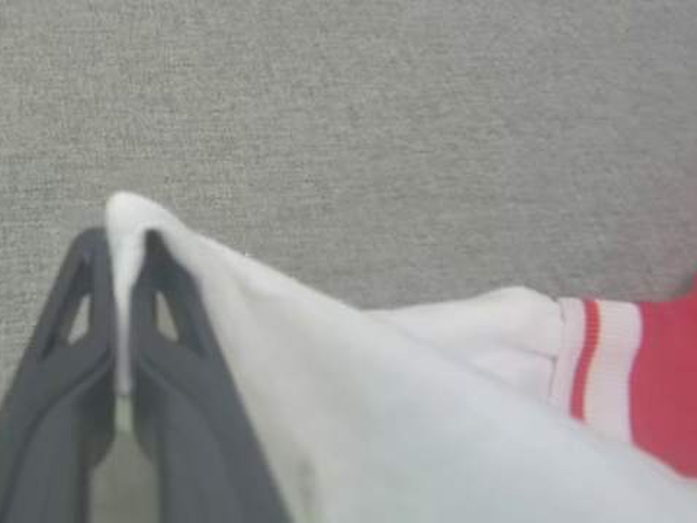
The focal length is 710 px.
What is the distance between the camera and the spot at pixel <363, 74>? Around 22.5 cm.
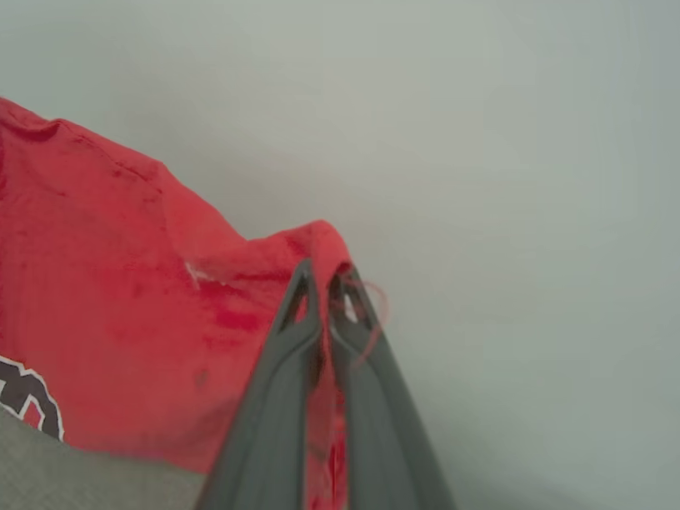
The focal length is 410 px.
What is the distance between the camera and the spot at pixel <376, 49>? Around 26.1 cm.
